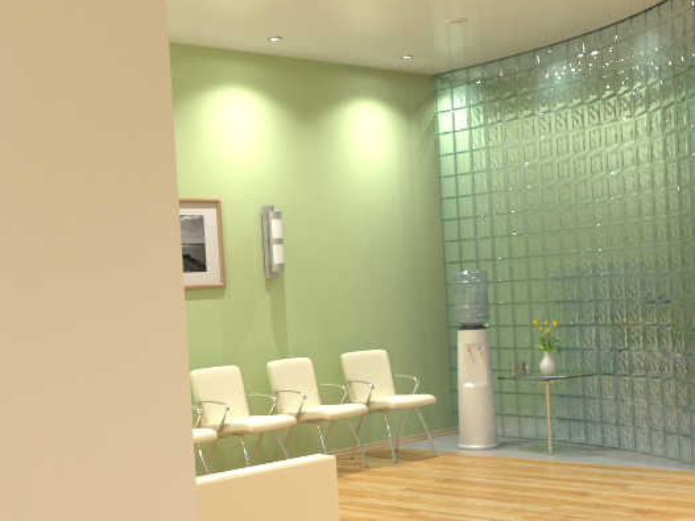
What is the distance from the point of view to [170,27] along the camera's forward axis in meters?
8.40

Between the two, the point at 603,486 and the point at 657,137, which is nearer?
the point at 603,486

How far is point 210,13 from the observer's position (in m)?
8.09

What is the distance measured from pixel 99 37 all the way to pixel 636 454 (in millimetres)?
6664

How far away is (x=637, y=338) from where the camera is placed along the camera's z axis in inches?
360

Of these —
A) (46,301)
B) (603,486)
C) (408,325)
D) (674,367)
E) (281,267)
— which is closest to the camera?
(46,301)

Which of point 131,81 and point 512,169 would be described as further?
point 512,169

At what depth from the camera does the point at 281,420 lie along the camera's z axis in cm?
850

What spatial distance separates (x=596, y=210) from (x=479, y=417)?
196cm

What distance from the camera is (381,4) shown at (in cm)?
816

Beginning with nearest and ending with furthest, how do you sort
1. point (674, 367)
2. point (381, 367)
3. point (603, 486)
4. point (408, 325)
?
1. point (603, 486)
2. point (674, 367)
3. point (381, 367)
4. point (408, 325)

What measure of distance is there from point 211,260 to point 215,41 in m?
1.66

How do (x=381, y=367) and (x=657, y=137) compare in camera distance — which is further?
(x=381, y=367)

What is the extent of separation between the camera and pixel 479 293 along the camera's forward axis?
32.4ft

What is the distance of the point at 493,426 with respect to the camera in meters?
9.87

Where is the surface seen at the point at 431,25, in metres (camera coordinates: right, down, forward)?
(0.63, -1.75, 8.92)

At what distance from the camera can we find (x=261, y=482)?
4473 mm

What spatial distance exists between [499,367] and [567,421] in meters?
0.89

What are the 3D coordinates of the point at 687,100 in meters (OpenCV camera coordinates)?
(2.37, -1.11, 8.32)

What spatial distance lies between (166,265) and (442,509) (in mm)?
4083

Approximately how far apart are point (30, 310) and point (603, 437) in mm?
7033

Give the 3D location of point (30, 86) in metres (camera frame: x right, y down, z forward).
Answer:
(-0.92, -0.50, 3.39)

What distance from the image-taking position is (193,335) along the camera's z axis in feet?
29.1
